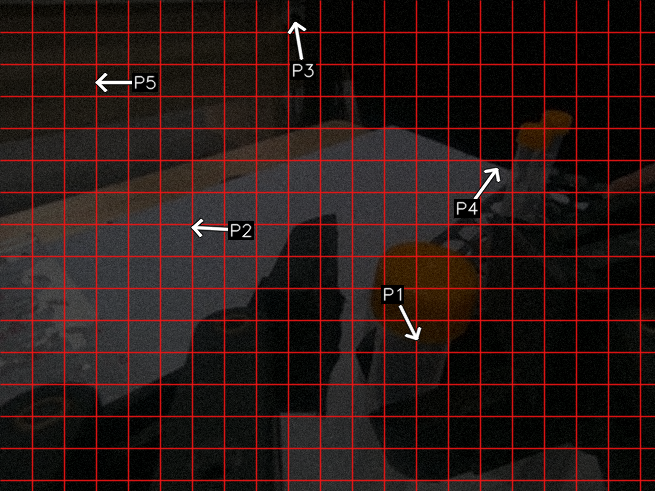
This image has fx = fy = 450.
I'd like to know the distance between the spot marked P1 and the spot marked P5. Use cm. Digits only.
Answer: 159.0
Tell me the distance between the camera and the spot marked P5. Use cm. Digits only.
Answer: 141.2
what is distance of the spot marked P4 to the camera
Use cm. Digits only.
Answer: 53.4
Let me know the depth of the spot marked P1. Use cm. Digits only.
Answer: 8.7
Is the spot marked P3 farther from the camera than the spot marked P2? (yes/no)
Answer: yes
